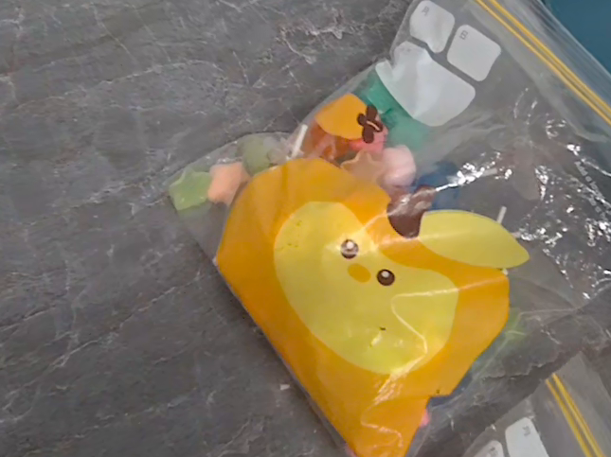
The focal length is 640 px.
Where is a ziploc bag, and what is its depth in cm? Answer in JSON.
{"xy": [483, 181], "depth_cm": 28.9}
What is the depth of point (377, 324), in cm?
25.7
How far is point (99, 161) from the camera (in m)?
0.310
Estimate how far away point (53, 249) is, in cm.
28.6
